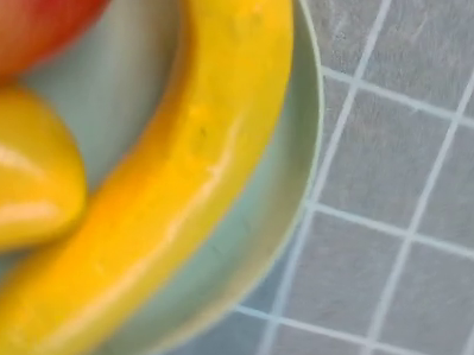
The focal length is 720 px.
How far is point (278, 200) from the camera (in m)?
0.273
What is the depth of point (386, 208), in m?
0.291
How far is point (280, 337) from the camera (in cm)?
30.5
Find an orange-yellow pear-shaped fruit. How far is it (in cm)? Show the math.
Pixel: (10, 176)
Edges: (19, 89), (19, 247)
Size in pixels = 247 - 89 = 158 px
Physical size ~ 5.2 cm
Depth = focal length * physical size / size in pixels = 720 * 5.2 / 158 = 23.7 cm
